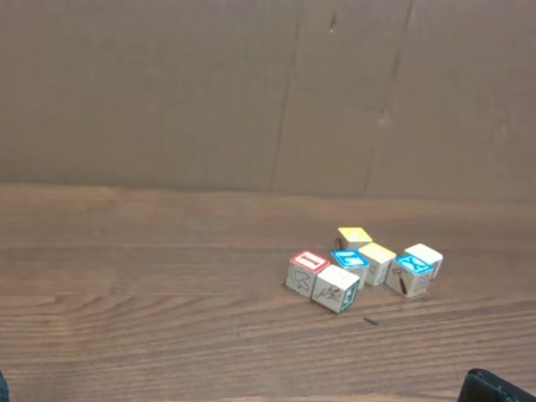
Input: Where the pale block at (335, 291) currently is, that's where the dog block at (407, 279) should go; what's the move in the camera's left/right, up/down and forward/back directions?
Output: 8.2 centimeters left, 0.8 centimeters down and 3.6 centimeters back.
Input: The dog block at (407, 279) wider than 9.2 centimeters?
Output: No.
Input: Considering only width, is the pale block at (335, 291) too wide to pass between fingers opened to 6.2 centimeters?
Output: No.
